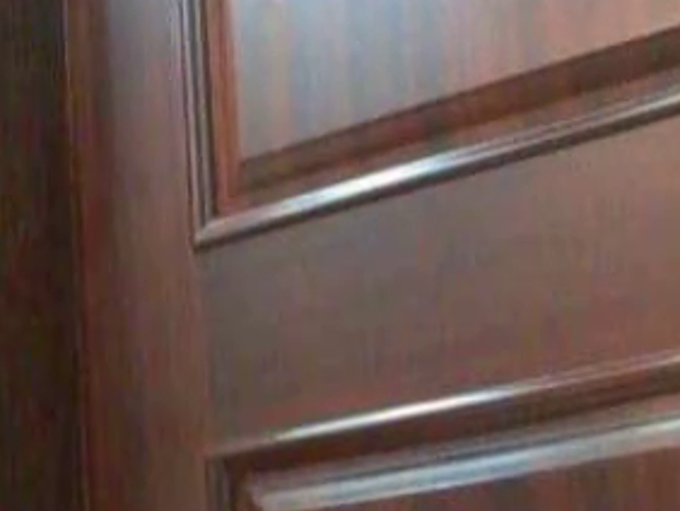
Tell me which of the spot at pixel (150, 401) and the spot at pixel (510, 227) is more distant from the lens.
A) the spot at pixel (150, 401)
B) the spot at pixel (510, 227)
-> A) the spot at pixel (150, 401)
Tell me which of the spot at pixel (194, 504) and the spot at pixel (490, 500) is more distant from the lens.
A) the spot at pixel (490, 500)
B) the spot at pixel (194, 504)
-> B) the spot at pixel (194, 504)
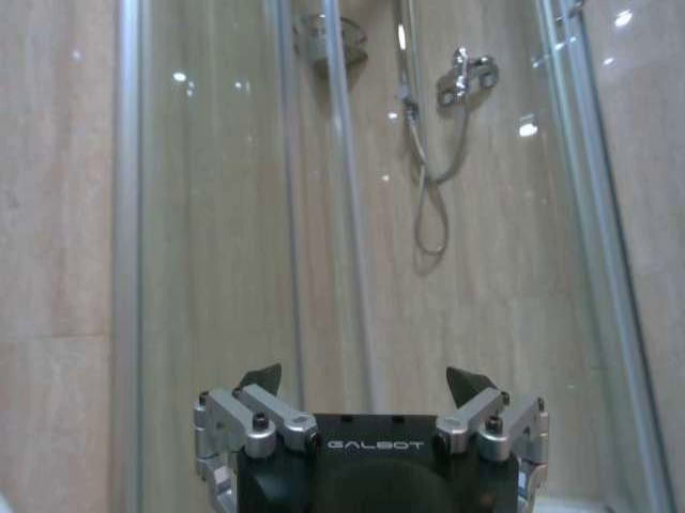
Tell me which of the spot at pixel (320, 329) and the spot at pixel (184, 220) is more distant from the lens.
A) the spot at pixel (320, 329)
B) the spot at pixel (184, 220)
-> A) the spot at pixel (320, 329)
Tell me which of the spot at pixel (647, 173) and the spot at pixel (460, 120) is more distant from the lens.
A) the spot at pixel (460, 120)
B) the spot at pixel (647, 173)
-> A) the spot at pixel (460, 120)
